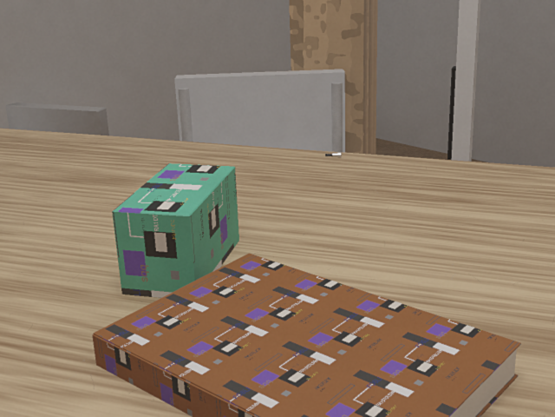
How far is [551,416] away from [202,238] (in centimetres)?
28.7

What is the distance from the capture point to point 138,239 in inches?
23.54

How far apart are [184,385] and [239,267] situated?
15.5 centimetres

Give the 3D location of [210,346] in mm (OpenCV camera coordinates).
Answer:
(-43, 89, 497)

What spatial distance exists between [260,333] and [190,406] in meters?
0.071

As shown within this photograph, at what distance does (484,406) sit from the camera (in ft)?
1.530

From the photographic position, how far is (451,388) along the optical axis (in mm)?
445

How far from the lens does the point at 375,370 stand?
1.525 ft

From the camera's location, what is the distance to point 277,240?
71.2 centimetres

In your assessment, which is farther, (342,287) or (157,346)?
(342,287)

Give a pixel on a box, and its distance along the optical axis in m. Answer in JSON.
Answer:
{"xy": [176, 228], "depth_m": 0.586}

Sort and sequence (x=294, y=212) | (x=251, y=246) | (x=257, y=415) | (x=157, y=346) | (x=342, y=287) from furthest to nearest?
(x=294, y=212)
(x=251, y=246)
(x=342, y=287)
(x=157, y=346)
(x=257, y=415)

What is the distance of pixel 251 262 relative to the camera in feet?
2.005

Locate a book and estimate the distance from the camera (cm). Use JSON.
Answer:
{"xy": [302, 350], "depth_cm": 48.8}

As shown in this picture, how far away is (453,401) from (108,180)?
56.0 cm

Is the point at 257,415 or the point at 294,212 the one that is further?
the point at 294,212

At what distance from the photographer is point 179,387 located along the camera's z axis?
1.536ft

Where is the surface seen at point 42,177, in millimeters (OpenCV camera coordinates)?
(-277, -36, 906)

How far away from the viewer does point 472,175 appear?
86.0 cm
